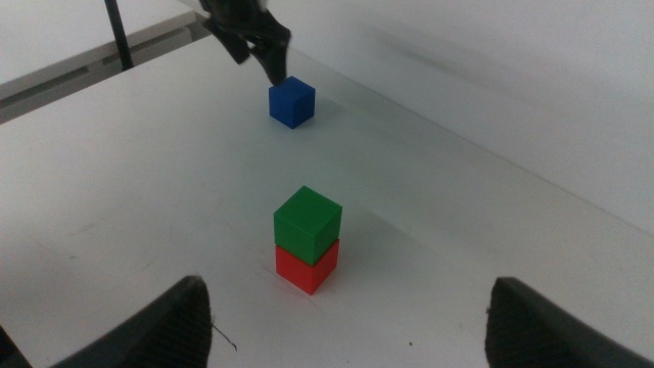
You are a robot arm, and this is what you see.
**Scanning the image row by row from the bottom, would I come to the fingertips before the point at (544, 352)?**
Nope

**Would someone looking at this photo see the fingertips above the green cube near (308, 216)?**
Nope

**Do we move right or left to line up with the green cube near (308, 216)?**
left

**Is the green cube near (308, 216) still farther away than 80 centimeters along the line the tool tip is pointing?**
Nope

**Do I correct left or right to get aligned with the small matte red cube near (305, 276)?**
left

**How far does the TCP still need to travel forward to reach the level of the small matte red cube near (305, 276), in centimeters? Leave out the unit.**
32.9

